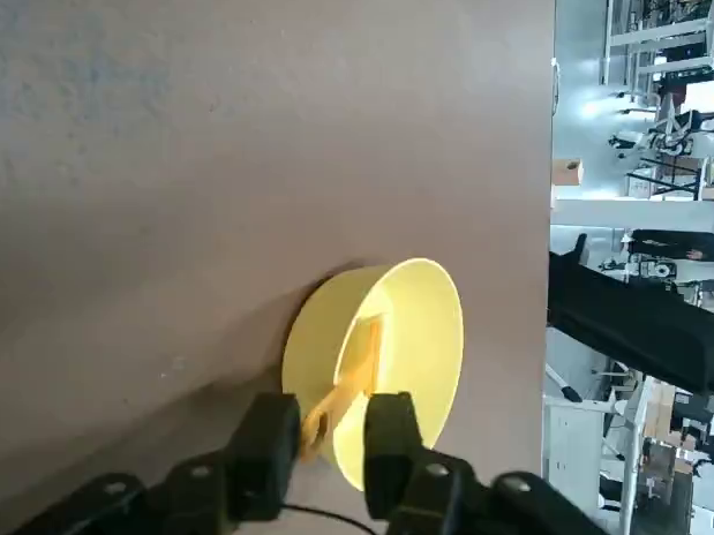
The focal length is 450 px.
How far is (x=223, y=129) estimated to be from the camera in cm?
18.2

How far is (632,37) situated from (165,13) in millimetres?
4618

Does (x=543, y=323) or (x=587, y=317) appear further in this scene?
(x=587, y=317)

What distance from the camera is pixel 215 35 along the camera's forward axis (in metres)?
0.17

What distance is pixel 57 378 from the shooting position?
0.470 feet

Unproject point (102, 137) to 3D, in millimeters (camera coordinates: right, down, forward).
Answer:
(-84, -43, 147)

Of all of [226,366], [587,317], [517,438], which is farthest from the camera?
[587,317]

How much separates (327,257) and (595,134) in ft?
12.65

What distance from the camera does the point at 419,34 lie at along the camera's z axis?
0.28 m

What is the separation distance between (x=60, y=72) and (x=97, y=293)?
0.07m

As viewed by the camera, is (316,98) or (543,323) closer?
(316,98)

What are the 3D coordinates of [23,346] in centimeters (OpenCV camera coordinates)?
(-10.1, 2.4, 13.6)

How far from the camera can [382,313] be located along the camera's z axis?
26.8cm

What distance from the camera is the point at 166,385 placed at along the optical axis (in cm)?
17.3

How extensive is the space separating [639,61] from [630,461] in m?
3.82

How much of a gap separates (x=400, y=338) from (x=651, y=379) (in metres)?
2.35

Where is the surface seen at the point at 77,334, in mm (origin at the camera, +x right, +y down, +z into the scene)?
(-92, 22, 147)

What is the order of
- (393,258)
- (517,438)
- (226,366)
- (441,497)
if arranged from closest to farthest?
1. (441,497)
2. (226,366)
3. (393,258)
4. (517,438)

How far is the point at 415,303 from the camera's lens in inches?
10.37

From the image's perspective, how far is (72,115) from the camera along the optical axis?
0.14 m

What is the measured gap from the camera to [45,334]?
0.458 ft

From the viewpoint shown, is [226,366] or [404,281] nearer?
[226,366]

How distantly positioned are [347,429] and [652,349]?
2.600 ft
